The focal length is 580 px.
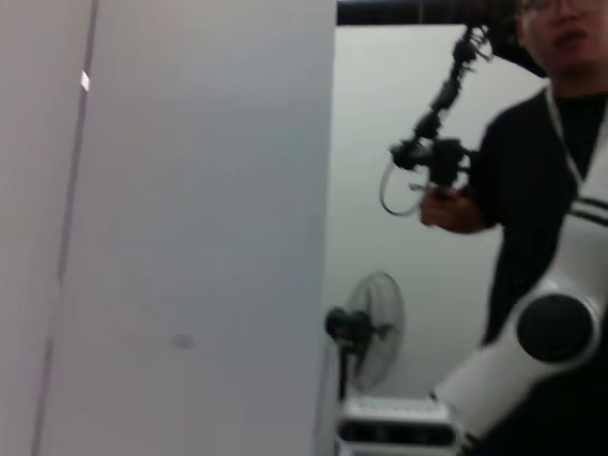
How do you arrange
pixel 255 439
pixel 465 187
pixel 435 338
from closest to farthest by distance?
pixel 255 439 < pixel 465 187 < pixel 435 338

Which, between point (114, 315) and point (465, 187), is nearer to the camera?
point (114, 315)

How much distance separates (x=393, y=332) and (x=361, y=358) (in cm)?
18.1

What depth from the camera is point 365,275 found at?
2.545 meters

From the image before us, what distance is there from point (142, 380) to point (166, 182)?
28.9 centimetres

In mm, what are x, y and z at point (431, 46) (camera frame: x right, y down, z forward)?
(632, -873, 2751)

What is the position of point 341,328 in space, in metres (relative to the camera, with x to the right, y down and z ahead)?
(0.188, 0.420, 2.482)

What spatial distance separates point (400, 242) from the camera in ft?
8.364

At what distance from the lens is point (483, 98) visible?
2638 millimetres

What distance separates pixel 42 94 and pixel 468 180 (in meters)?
0.808

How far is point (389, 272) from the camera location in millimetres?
2538

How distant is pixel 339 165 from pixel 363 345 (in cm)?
81.2

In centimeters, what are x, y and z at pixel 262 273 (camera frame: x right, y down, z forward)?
(-5.1, 6.2, 84.4)

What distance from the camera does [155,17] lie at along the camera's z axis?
89.6cm

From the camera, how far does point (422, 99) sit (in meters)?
2.683

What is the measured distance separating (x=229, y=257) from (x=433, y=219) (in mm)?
527

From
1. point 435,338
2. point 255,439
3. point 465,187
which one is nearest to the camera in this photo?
point 255,439

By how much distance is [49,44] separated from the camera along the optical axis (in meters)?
0.787

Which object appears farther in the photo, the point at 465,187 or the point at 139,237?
the point at 465,187

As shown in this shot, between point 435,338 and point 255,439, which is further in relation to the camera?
point 435,338

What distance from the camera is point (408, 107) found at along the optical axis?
8.807 ft

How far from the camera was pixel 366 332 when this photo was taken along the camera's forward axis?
8.136ft

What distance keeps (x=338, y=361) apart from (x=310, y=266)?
5.858ft
